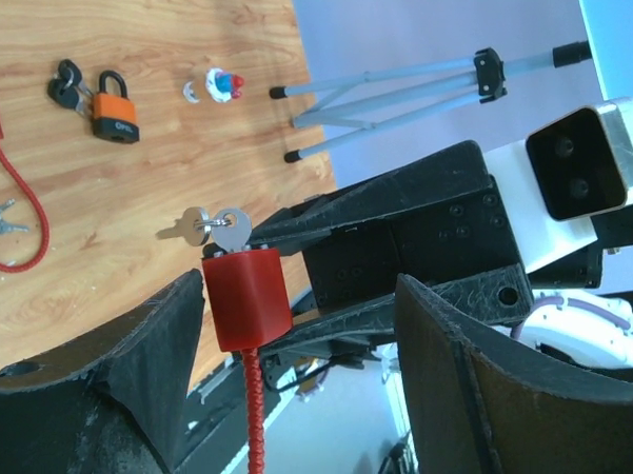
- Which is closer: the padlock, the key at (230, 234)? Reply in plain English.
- The nearer to the camera, of the padlock and the key at (230, 234), is the key.
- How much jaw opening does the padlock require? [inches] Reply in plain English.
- A gripper closing on the padlock needs an opening of about 1.6 in.
